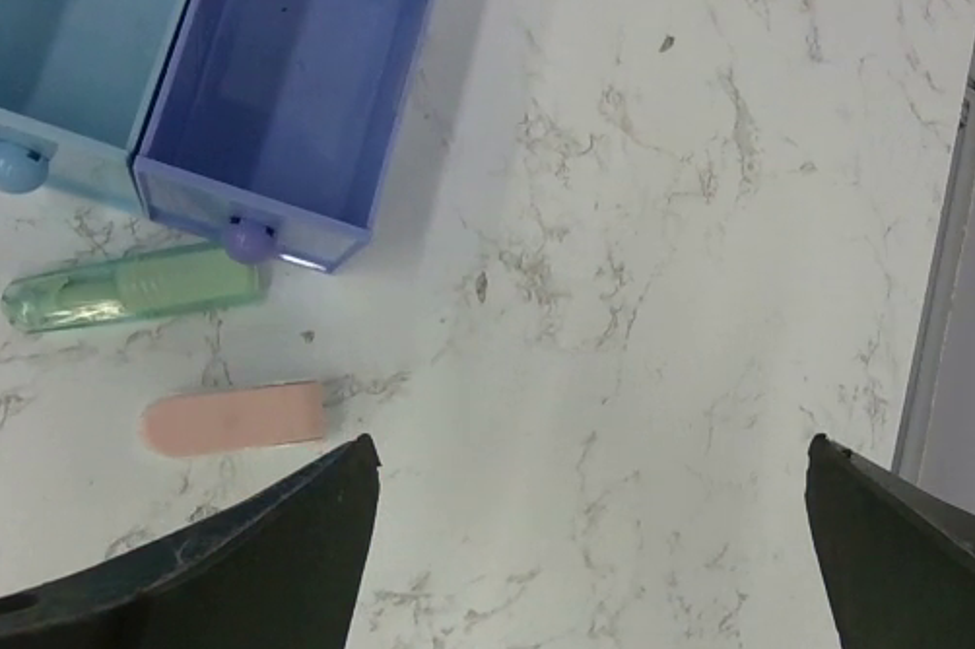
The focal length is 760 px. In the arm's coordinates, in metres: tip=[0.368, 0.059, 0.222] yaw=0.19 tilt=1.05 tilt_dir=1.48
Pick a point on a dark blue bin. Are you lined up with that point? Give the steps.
Dark blue bin: pixel (276, 111)
Going straight down, the gripper lands at: (389, 456)
Gap right in the image ~ -0.053 m
Gap up in the image ~ 0.145 m
Image right, in the arm's axes = (cos(yaw), sin(yaw)) = (cos(0.19), sin(0.19)) = (0.982, 0.189)
Image up, in the arm's axes = (-sin(yaw), cos(yaw)) = (-0.189, 0.982)
Move = gap right * image right + gap up * image up = -0.053 * (0.982, 0.189) + 0.145 * (-0.189, 0.982) = (-0.079, 0.132) m
New position = tip + move = (0.368, 0.059) + (-0.079, 0.132) = (0.289, 0.191) m
Distance to move = sqrt((-0.079)**2 + 0.132**2) = 0.154 m
Lined up (within 0.02 m)? 0.154 >= 0.02, so no
